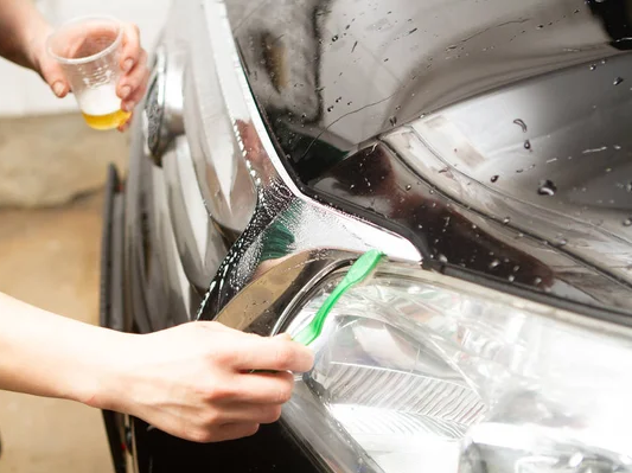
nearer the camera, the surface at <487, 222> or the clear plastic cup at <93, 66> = The surface at <487, 222>
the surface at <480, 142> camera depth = 70.1 centimetres
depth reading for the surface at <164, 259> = 86.8 centimetres
